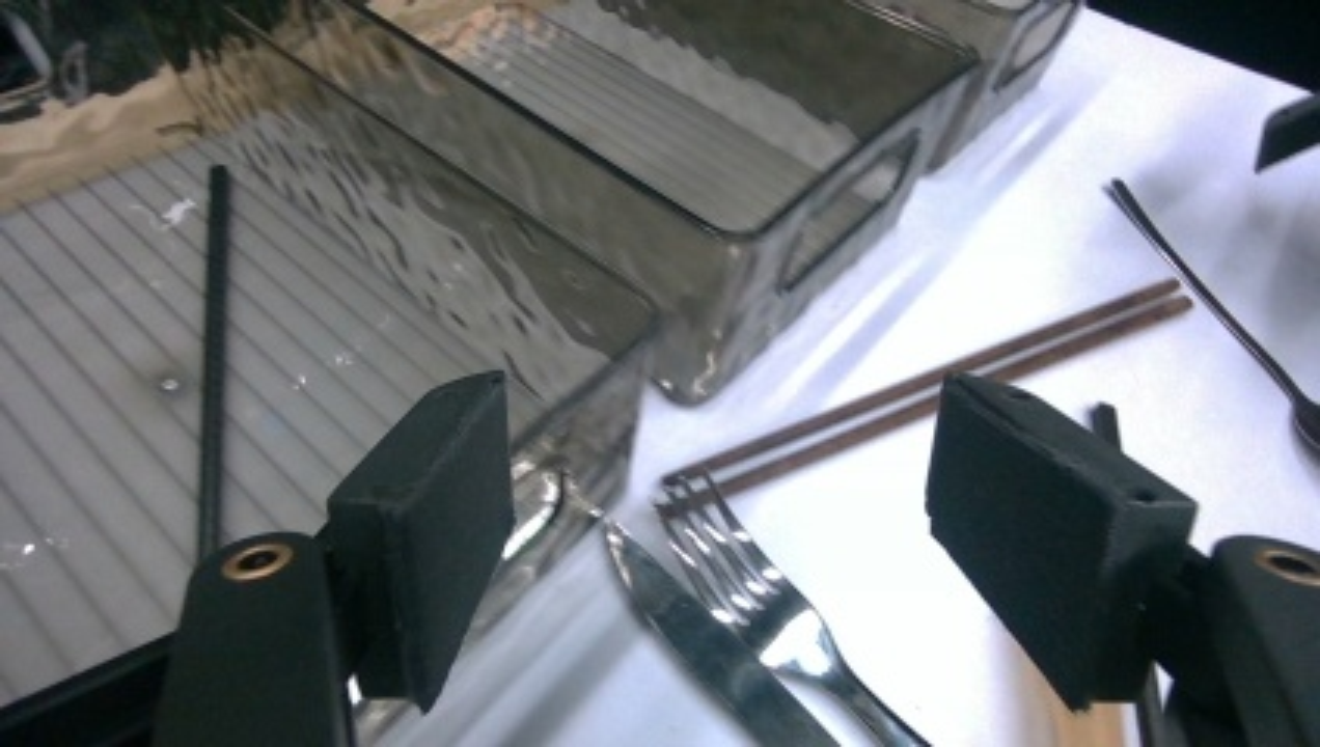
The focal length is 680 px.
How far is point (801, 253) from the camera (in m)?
0.229
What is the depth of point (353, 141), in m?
0.202
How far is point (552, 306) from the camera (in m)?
0.179
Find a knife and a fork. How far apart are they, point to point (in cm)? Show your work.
Knife: at (717, 655), depth ≈ 17.7 cm
Fork: at (754, 599), depth ≈ 18.8 cm
Offset in the image plane ≈ 1.6 cm
Depth offset = 18.8 − 17.7 = 1.1 cm
Total distance = √(offset in the image plane² + depth offset²) = √(1.6² + 1.1²) = 1.9 cm
